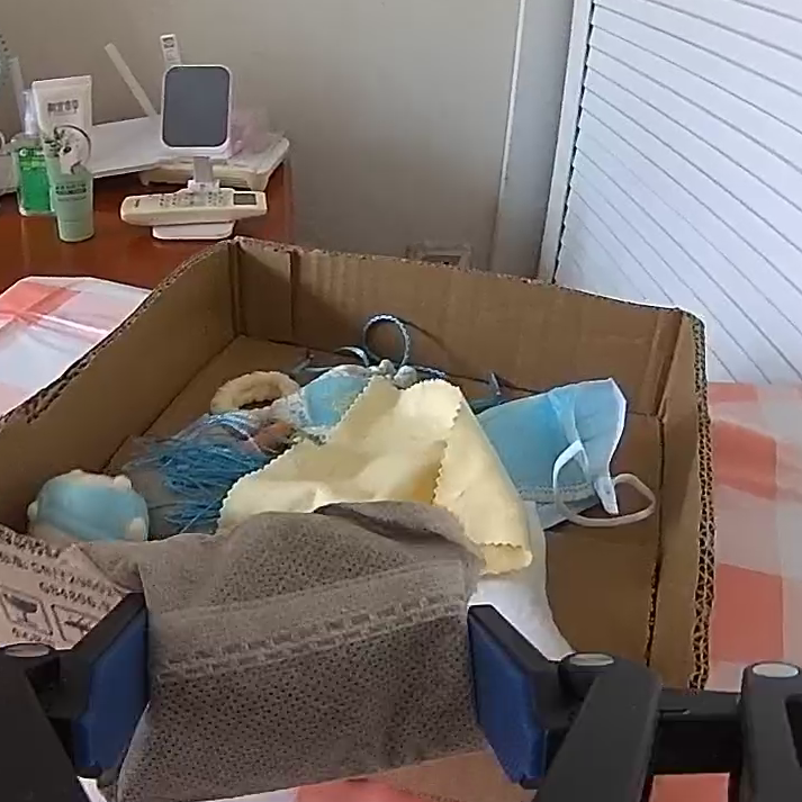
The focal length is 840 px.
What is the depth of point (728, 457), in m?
0.406
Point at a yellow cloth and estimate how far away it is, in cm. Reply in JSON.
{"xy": [418, 445], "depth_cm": 34.7}
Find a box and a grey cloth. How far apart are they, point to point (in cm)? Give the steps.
Box: pixel (243, 308), depth ≈ 47.1 cm
Grey cloth: pixel (306, 643), depth ≈ 12.6 cm
Offset across the image ≈ 10.6 cm
Depth offset = 47.1 - 12.6 = 34.5 cm
Straight-line distance = sqrt(offset across the image^2 + depth offset^2) = sqrt(10.6^2 + 34.5^2) = 36.1 cm
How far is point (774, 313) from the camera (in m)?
0.538
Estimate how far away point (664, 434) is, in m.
0.401
